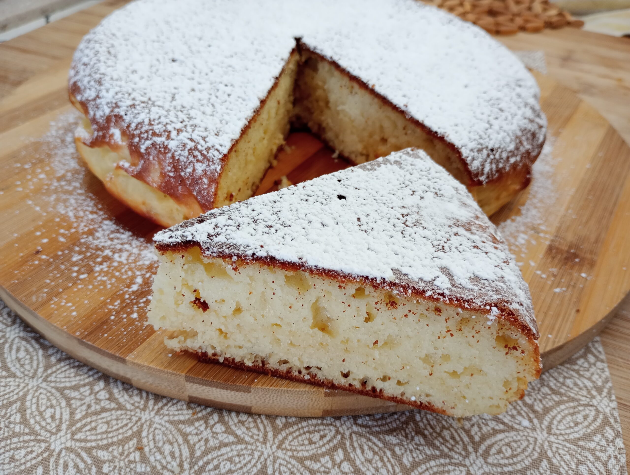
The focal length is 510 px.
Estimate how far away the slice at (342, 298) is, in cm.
16.6
